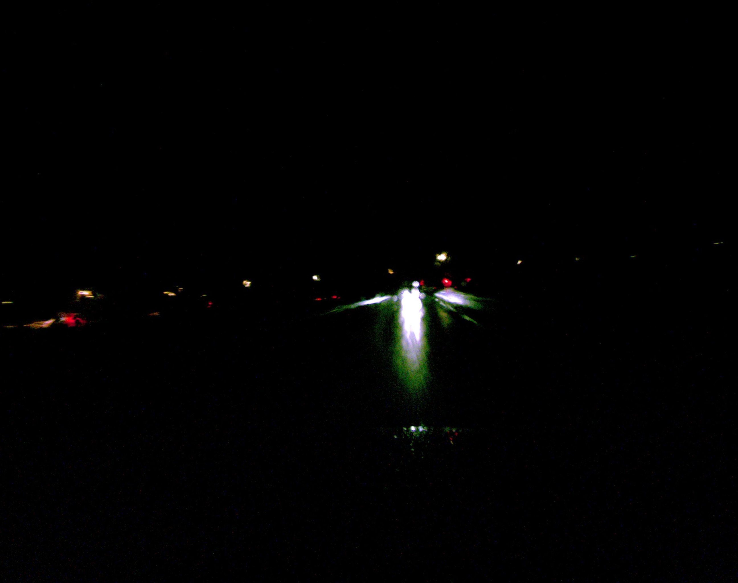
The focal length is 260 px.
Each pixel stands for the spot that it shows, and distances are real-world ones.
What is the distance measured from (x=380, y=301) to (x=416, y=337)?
19604 millimetres

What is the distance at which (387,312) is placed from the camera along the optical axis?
1899 cm

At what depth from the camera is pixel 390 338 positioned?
912cm

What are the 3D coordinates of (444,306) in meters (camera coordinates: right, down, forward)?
(6.44, 1.07, 22.45)

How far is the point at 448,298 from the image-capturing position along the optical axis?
76.1 ft

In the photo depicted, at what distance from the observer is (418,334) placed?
980 centimetres

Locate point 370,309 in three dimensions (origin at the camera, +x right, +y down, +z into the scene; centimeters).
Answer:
(2, 128, 2266)

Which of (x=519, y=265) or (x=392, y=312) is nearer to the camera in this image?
(x=392, y=312)

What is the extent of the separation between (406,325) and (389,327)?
43.0 inches

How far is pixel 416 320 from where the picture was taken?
43.9 feet

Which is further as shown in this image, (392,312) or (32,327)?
(32,327)

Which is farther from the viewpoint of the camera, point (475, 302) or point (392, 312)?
point (392, 312)

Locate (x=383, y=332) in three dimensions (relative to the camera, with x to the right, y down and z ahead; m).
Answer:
(0.50, 1.52, 10.19)

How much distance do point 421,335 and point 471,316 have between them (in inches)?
191

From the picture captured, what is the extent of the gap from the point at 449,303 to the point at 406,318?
9.67 m

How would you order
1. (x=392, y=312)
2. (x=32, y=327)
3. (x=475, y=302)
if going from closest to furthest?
(x=475, y=302) < (x=392, y=312) < (x=32, y=327)

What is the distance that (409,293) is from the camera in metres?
47.8

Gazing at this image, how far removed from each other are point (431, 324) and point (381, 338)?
13.5 feet

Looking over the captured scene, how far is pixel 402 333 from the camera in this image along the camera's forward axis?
10.1 metres

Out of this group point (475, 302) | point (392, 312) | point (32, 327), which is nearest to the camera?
point (475, 302)

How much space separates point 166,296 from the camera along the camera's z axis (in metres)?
55.9

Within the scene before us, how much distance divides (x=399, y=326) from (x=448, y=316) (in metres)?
4.62

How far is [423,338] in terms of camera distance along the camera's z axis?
8.83 metres
